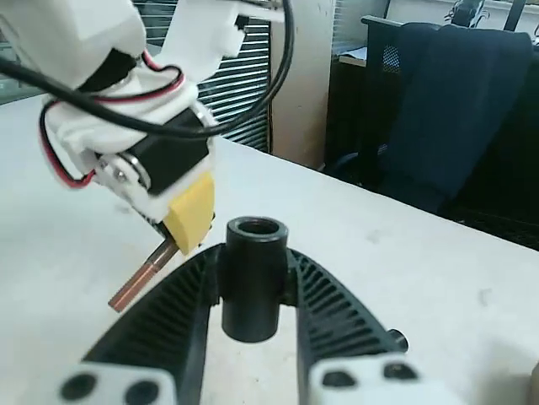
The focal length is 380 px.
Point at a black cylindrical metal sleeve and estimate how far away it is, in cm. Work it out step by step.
Location: (253, 267)
Opposite edges: (241, 340), (262, 217)
Apparent size = sqrt((262 - 241)^2 + (340 - 217)^2) = 125 px
Actual size ≈ 4.2 cm
Depth = focal length * actual size / apparent size = 380 * 4.2 / 125 = 12.8 cm
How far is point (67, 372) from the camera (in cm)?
7.4
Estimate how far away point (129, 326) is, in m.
0.093
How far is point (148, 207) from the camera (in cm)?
15.9
